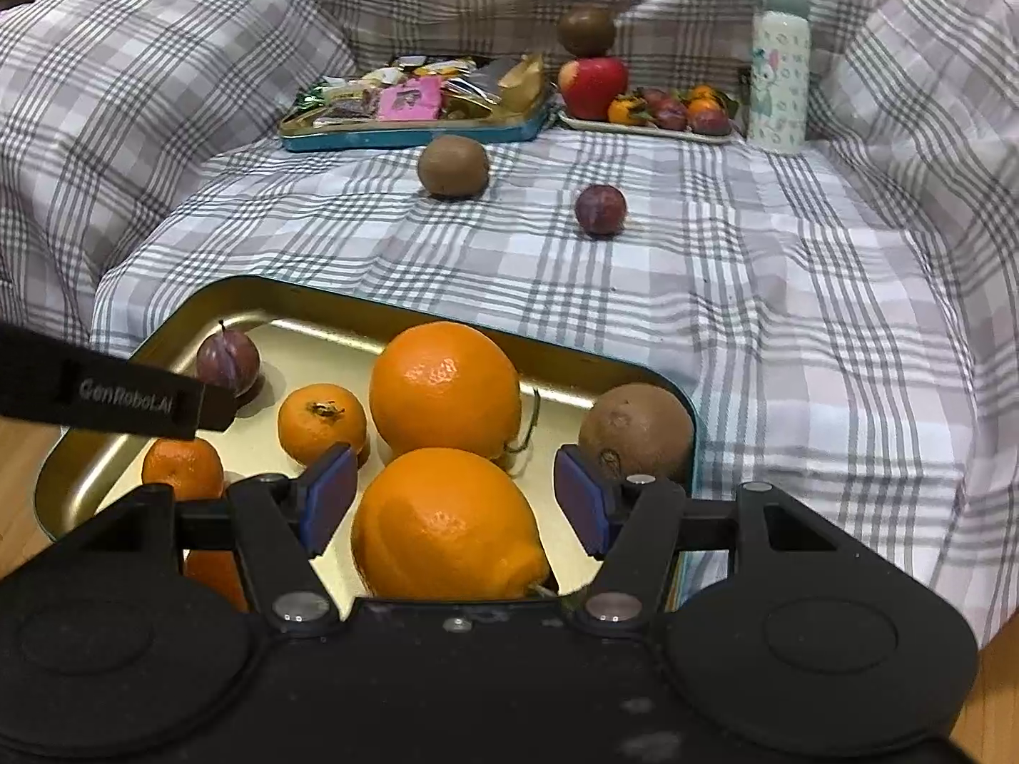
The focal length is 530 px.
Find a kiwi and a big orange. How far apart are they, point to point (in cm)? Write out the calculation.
Kiwi: at (636, 431), depth ~ 22.0 cm
Big orange: at (442, 386), depth ~ 22.8 cm
Difference in the image plane ~ 8.6 cm
Depth difference = 22.8 - 22.0 = 0.8 cm
Straight-line distance = sqrt(difference in the image plane**2 + depth difference**2) = sqrt(8.6**2 + 0.8**2) = 8.6 cm
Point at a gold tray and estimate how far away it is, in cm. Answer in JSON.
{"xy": [311, 334], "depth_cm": 33.0}
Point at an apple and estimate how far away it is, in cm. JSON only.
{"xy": [592, 83], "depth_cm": 50.6}
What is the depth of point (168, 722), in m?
0.034
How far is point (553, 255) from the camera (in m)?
0.354
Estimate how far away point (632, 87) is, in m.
0.592
